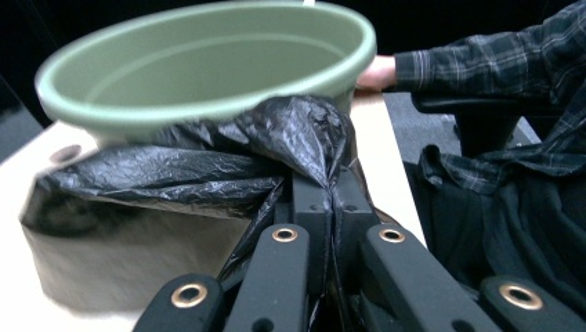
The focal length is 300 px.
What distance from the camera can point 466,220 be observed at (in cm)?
40.6

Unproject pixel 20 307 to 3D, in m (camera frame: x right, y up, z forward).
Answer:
(-0.256, -0.132, 0.280)

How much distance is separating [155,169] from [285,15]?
0.230 meters

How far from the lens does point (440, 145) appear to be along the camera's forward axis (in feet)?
4.698

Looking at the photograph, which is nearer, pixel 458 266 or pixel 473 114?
pixel 458 266

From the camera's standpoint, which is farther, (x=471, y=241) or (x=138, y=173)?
(x=471, y=241)

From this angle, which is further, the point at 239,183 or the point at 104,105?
the point at 104,105

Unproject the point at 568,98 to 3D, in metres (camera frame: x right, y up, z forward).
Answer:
(0.395, 0.097, 0.427)

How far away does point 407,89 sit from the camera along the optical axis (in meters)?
0.512

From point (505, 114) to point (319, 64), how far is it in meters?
0.385

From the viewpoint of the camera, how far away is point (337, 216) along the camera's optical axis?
0.260 ft

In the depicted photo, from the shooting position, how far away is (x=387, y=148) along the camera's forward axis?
0.415 m

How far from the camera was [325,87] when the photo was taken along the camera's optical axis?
147mm

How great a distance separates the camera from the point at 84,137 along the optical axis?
50.8 centimetres

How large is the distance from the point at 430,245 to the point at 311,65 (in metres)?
0.297

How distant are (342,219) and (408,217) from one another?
26.8cm

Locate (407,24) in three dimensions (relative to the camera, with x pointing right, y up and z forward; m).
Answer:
(0.493, 0.615, 1.292)

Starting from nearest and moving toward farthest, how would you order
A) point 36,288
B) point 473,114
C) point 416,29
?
point 36,288
point 473,114
point 416,29

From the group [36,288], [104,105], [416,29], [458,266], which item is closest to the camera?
[104,105]

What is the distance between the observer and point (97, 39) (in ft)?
0.769

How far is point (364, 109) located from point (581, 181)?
283mm

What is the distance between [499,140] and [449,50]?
192mm

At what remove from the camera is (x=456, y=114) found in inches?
19.61
